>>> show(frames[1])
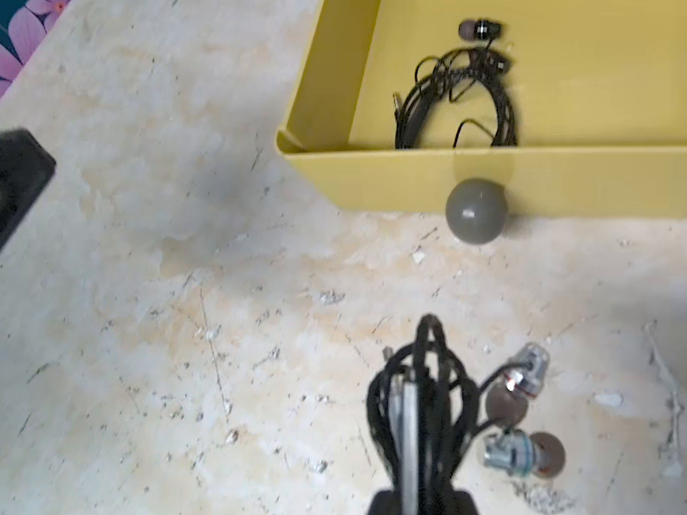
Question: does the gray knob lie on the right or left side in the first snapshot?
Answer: right

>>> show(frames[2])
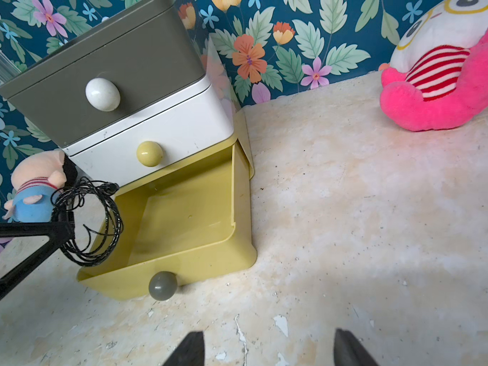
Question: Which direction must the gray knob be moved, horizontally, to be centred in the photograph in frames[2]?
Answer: right

